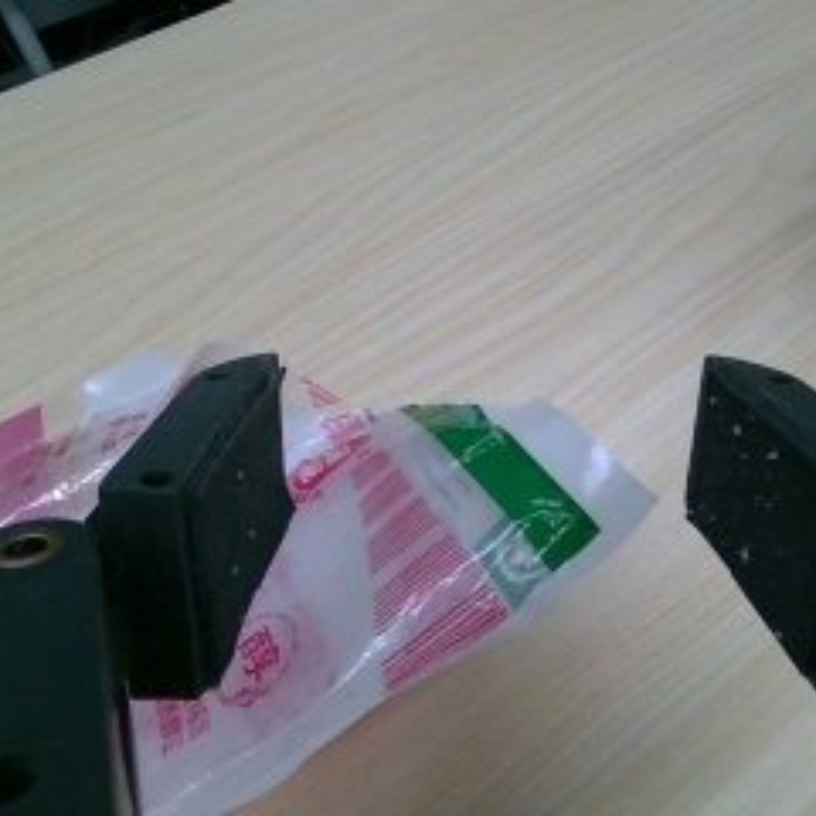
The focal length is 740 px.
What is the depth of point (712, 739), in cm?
16.8
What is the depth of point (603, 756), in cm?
16.8
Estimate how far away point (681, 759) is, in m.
0.166
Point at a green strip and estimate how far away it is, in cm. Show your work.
Location: (549, 518)
Opposite edges: (485, 488), (524, 451)
Span in pixels = sqrt((524 - 485)**2 + (488 - 451)**2) = 54 px
True span ~ 1.1 cm
Depth = focal length * true span / span in pixels = 740 * 1.1 / 54 = 15.1 cm
